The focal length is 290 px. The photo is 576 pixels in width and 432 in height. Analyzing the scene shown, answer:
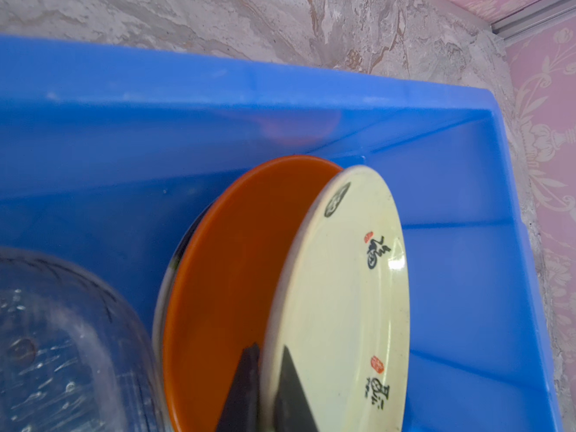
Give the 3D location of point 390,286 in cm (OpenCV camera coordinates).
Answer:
(6.3, 4.0, 19.2)

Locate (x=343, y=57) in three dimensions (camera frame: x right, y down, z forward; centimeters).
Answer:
(4.7, -13.1, 25.2)

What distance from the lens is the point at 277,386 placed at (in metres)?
0.078

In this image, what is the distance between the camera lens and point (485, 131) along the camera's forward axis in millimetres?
185

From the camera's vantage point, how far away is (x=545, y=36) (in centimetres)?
52.7

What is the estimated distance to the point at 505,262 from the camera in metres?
0.192

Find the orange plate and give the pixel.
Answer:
(228, 277)

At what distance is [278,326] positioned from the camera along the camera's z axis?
7.9 centimetres

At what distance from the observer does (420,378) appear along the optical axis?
25.0 centimetres

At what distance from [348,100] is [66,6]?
0.144 meters

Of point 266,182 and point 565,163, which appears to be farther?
point 565,163

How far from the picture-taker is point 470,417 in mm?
226

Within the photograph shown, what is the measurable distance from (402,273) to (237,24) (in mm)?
188

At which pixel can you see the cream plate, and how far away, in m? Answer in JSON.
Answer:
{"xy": [344, 298], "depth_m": 0.159}

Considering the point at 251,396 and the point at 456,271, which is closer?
the point at 251,396

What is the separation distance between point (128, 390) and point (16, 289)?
55mm

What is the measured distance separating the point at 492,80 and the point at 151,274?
1.821 feet

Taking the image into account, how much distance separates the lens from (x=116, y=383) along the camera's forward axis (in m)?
0.117

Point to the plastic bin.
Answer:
[32, 141]

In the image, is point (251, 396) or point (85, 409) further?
point (85, 409)
